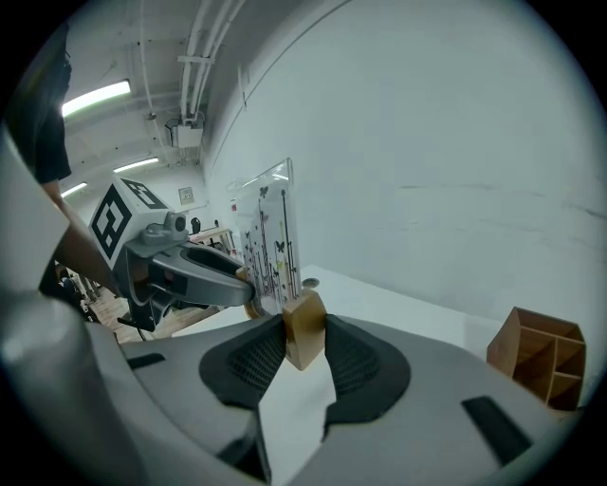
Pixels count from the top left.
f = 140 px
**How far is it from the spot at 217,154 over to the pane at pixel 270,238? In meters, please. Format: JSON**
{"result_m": 3.004}

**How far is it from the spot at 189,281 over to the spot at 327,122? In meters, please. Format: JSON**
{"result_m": 0.795}

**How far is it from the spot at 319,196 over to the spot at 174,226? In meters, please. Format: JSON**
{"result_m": 0.715}

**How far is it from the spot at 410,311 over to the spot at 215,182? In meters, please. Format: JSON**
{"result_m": 3.644}

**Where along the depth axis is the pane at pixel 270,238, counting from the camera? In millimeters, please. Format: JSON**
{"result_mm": 105}

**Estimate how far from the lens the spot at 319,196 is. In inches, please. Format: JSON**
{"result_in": 30.4}

